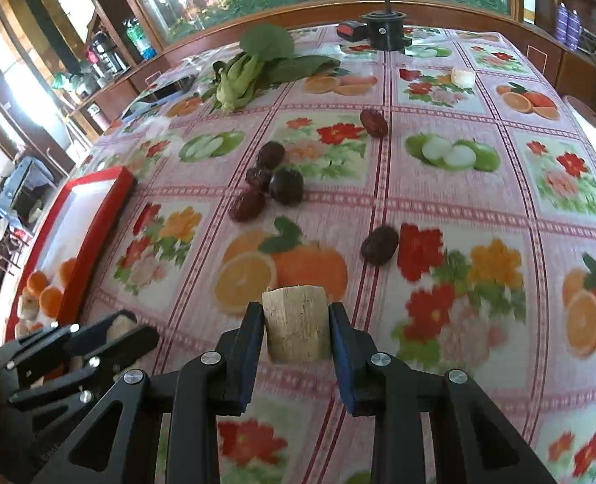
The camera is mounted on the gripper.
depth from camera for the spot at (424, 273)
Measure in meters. 0.140
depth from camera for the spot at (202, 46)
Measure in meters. 0.973
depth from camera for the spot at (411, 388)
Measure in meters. 0.063
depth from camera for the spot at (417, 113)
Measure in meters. 0.211
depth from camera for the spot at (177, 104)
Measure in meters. 0.361
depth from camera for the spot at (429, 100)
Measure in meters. 0.218
